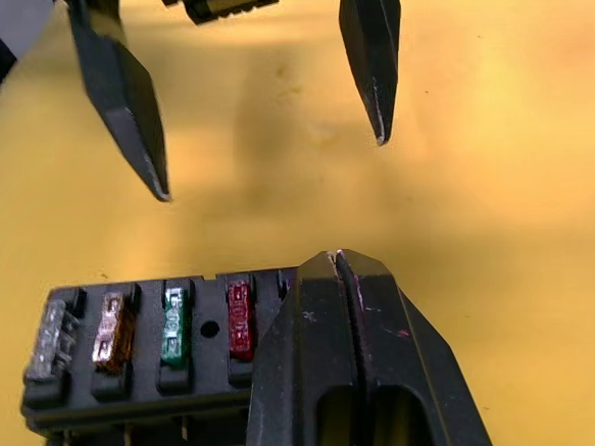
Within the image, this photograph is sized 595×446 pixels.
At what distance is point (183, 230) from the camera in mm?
158

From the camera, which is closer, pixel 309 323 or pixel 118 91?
pixel 309 323

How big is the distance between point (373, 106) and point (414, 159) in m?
0.052

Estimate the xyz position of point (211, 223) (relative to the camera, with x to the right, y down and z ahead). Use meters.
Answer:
(-0.035, 0.000, 0.159)

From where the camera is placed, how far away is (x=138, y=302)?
0.108 meters

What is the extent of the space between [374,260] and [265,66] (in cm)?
16.2

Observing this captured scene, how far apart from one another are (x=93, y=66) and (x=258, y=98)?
0.317 feet

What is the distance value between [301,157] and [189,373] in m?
0.109

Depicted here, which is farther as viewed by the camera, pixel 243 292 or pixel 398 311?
pixel 243 292

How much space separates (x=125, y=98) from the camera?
117 mm

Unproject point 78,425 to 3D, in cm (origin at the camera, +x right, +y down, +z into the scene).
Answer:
(-5.3, 4.9, 9.4)

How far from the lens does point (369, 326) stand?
6.5 cm

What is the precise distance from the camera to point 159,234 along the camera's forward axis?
0.158 meters

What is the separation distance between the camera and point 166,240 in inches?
6.15

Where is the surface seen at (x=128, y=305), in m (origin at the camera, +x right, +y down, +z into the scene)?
(-0.045, 0.022, 0.105)

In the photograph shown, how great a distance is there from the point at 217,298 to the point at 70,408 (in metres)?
0.042

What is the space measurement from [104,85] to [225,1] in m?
0.058

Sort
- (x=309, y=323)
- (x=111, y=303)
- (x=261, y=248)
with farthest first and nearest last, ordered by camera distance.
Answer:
(x=261, y=248), (x=111, y=303), (x=309, y=323)

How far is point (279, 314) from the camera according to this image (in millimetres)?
75

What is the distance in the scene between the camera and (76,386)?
0.095 meters

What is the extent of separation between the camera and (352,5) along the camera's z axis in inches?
4.97

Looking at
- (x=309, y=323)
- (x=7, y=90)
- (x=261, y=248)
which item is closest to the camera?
(x=309, y=323)

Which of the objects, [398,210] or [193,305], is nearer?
[193,305]
